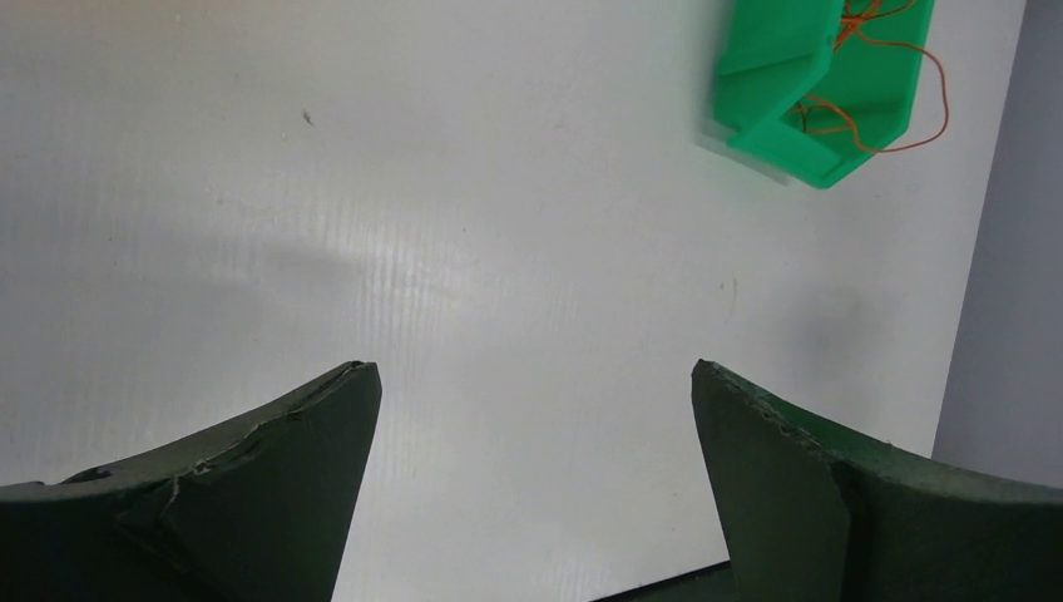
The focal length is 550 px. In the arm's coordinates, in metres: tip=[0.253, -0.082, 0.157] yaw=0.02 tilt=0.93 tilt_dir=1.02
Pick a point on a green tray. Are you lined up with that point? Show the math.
Green tray: at (780, 63)
Going straight down, the gripper lands at: (370, 314)
Gap right in the image: about 0.234 m
Gap up in the image: about 0.140 m
Image right, in the arm's axes = (cos(yaw), sin(yaw)) = (cos(0.02), sin(0.02)) = (1.000, 0.020)
Image up, in the arm's axes = (-sin(yaw), cos(yaw)) = (-0.020, 1.000)
Move = gap right * image right + gap up * image up = 0.234 * (1.000, 0.020) + 0.140 * (-0.020, 1.000) = (0.231, 0.145) m
Target = tip + move = (0.253, -0.082) + (0.231, 0.145) = (0.484, 0.063) m
Distance to move = sqrt(0.231^2 + 0.145^2) = 0.273 m
Lined up (within 0.02 m)? 0.273 >= 0.02, so no
